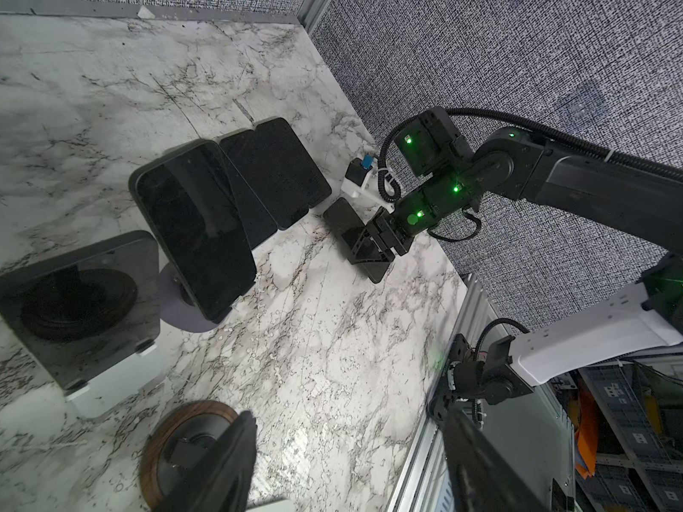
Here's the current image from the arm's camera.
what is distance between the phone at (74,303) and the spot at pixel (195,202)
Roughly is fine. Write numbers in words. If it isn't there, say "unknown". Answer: ninety-six millimetres
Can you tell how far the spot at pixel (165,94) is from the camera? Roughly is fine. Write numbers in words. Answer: three hundred ninety-four millimetres
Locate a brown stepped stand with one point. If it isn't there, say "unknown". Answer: unknown
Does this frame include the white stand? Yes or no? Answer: yes
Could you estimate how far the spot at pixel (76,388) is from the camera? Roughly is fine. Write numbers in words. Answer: two hundred thirty millimetres
